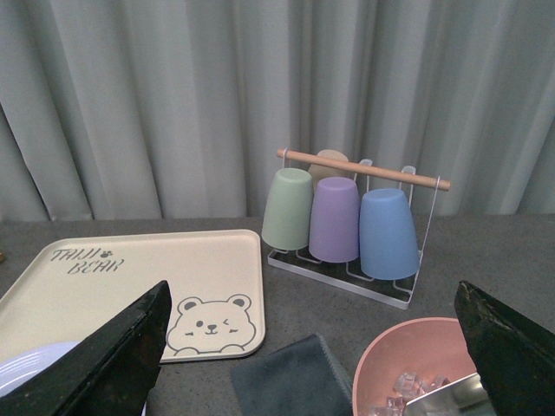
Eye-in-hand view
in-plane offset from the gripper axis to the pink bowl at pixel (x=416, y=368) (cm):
right: 13.6, down: 25.2
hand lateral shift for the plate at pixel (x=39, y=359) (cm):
left: 27.9
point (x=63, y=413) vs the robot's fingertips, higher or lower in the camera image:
lower
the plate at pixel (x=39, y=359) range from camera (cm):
38.8
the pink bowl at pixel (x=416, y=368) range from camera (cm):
35.8
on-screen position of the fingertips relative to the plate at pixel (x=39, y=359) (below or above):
above
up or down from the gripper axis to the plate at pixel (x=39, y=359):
down
